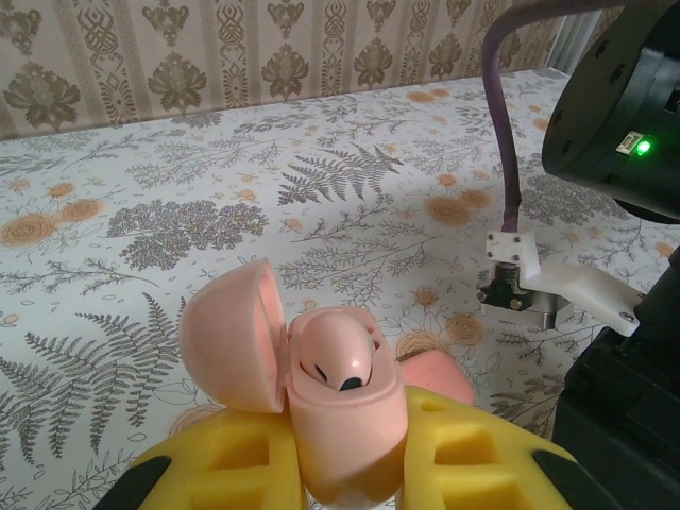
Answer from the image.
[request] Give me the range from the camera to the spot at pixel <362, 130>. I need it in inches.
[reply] 20.1 in.
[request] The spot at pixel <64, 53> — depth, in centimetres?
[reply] Depth: 43.2 cm.
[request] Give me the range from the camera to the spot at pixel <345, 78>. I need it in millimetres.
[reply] Maybe 612 mm.
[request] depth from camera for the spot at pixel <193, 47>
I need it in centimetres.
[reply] That's 48.7 cm.
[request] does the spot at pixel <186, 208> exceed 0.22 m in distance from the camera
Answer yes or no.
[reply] Yes
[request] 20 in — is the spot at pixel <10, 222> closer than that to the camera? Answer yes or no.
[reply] Yes
